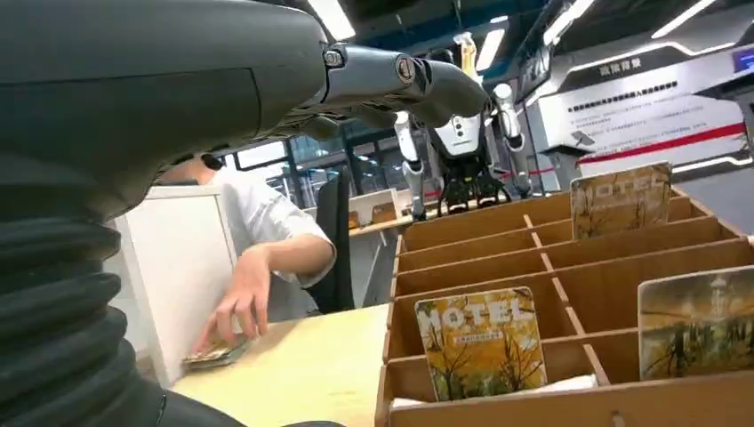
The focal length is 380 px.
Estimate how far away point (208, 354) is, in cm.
50.0
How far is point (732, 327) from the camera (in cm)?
14.1
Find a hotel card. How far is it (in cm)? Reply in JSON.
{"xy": [481, 342], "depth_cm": 17.4}
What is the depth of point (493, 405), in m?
0.15
